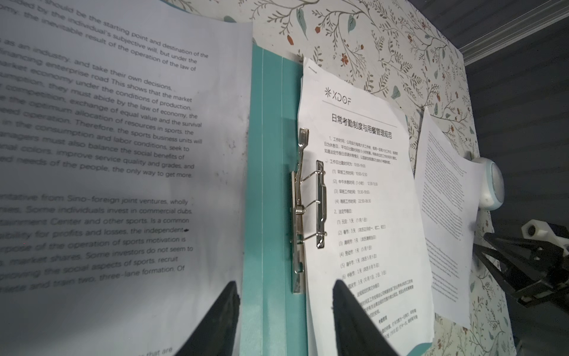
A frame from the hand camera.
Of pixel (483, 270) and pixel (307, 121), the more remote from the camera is pixel (483, 270).
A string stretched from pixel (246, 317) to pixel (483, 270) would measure fifty-three centimetres.
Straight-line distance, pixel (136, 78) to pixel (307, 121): fourteen centimetres.
